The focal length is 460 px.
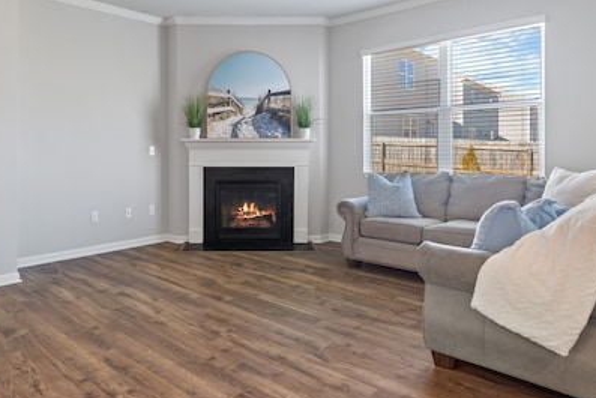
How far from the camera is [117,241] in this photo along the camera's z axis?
16.6ft

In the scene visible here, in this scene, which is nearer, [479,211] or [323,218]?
[479,211]

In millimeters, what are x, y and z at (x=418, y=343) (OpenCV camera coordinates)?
(687, 834, 2928)

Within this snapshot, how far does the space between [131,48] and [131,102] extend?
0.63 meters

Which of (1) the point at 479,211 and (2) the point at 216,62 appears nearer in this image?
(1) the point at 479,211

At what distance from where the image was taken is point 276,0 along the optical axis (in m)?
4.72

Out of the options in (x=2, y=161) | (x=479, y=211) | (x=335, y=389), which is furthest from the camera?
(x=479, y=211)

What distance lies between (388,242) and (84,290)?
8.69 feet

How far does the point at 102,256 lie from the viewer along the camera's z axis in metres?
4.77

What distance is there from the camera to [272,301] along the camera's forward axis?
3.59m

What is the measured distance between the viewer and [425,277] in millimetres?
2560

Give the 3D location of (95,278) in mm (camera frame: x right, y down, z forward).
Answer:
(-1794, 698, 3982)

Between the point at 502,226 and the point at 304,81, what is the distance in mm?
3539

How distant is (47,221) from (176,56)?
2.36 meters

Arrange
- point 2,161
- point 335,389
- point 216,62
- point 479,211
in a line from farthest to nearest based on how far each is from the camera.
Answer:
point 216,62 → point 479,211 → point 2,161 → point 335,389

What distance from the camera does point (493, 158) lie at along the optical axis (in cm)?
467

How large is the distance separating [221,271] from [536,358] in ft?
9.06

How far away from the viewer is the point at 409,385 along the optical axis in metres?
2.44

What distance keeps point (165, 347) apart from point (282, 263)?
2104 millimetres

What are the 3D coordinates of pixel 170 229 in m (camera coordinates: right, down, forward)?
(-1.57, 0.36, 5.56)

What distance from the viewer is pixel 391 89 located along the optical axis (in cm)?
524

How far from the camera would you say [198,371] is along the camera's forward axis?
2453mm

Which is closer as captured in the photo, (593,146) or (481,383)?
(481,383)
